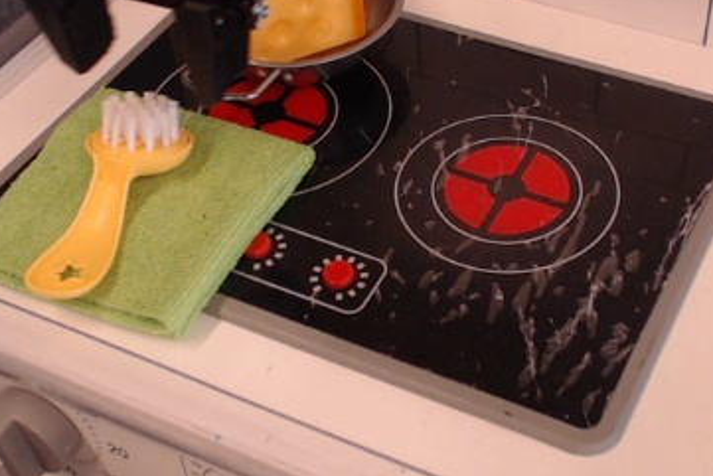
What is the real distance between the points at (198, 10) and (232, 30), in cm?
1.9
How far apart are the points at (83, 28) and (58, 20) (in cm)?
1.7
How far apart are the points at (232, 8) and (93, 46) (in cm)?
8.1
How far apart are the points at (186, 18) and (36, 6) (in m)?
0.065
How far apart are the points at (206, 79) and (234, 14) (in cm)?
3.0
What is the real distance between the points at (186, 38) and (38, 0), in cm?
6.0
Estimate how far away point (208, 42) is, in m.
0.416
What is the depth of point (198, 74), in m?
0.432
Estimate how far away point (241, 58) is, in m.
0.452
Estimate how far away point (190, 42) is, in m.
0.419
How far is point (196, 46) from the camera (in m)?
0.420
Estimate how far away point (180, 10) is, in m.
0.409
